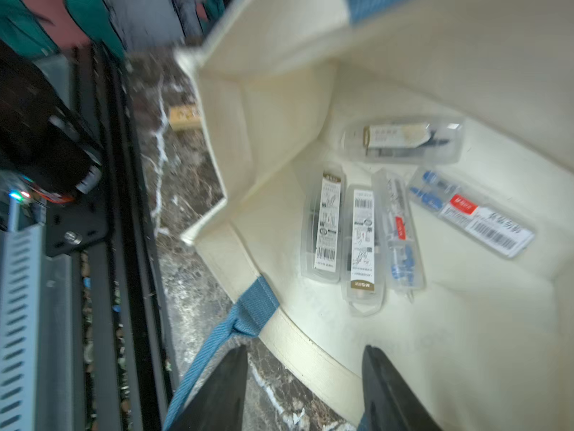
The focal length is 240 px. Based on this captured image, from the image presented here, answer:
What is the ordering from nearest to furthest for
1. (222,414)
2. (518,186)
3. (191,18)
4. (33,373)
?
1. (222,414)
2. (518,186)
3. (33,373)
4. (191,18)

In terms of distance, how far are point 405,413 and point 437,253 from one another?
20.7 centimetres

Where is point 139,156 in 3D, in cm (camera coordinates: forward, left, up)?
(36.5, 21.1, 7.9)

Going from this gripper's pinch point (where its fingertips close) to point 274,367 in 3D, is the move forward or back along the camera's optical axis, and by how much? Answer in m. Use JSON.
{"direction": "forward", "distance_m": 0.139}

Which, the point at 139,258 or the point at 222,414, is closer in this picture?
the point at 222,414

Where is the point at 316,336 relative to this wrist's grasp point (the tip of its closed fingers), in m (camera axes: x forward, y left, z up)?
(0.101, -0.018, -0.039)

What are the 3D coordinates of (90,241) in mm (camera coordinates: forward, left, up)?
(300, 230, -28)

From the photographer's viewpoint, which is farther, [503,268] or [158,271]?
[158,271]

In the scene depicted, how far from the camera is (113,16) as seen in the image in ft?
1.516

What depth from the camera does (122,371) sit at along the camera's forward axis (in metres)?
0.248

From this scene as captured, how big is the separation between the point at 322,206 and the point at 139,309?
0.225m

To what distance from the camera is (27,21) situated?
1.489 feet

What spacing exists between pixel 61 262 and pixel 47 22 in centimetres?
43.3

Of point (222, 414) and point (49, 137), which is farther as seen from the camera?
point (49, 137)

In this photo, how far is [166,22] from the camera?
18.89 inches

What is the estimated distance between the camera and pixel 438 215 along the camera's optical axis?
9.52 inches

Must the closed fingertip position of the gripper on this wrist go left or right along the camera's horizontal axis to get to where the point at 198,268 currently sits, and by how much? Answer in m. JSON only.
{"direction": "left", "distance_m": 0.109}

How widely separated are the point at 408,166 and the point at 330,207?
98mm

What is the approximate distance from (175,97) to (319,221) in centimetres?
33.1

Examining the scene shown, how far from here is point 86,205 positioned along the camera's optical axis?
0.321 metres

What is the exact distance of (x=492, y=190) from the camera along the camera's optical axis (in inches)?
8.74

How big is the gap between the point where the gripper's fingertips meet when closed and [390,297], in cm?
15.7

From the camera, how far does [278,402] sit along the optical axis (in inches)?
8.66

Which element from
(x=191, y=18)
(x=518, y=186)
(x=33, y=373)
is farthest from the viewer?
(x=191, y=18)

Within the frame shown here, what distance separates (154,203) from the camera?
32.8 centimetres

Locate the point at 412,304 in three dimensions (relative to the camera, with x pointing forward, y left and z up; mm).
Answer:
(213, -116, -76)

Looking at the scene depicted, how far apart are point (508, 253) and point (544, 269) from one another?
0.031 m
